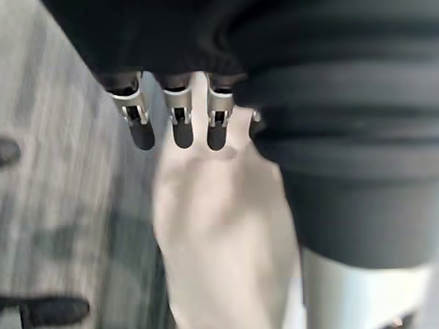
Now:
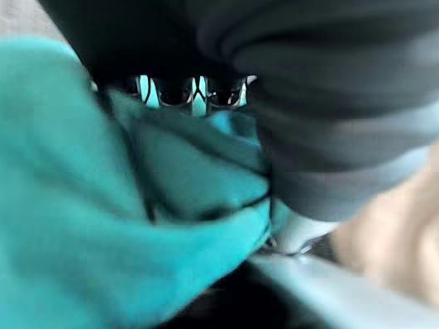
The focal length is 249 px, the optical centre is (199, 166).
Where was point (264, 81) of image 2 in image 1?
on the gripper
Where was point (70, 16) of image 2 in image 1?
on the gripper
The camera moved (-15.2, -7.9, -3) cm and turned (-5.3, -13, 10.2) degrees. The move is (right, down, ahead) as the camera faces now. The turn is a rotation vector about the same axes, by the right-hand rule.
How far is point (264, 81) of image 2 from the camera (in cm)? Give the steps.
Match in image 1: it moves with the camera, so can't triangulate
Estimated depth ≈ 6.7 cm
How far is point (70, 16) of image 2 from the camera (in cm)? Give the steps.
Match in image 1: it moves with the camera, so can't triangulate
Estimated depth ≈ 7.2 cm
